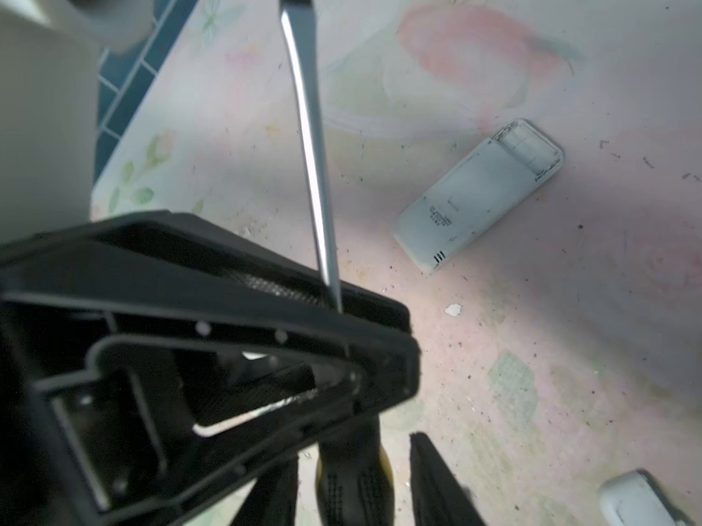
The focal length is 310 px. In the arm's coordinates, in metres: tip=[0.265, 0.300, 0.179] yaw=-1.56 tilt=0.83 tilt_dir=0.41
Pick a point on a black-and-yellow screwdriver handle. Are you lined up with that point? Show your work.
Black-and-yellow screwdriver handle: pixel (355, 477)
Going straight down, the gripper lands at: (345, 451)
Offset right in the image ~ 0.005 m
Offset up in the image ~ -0.005 m
Image right, in the arm's axes = (cos(yaw), sin(yaw)) = (cos(-1.56), sin(-1.56)) = (0.011, -1.000)
Image up, in the arm's axes = (-sin(yaw), cos(yaw)) = (1.000, 0.011)
Move = offset right * image right + offset up * image up = 0.005 * (0.011, -1.000) + (-0.005) * (1.000, 0.011) = (-0.005, -0.005) m
New position = tip + move = (0.265, 0.300) + (-0.005, -0.005) = (0.260, 0.295) m
Length of the move = sqrt((-0.005)**2 + (-0.005)**2) = 0.007 m
Lined up (within 0.02 m)? 0.007 < 0.02, so yes
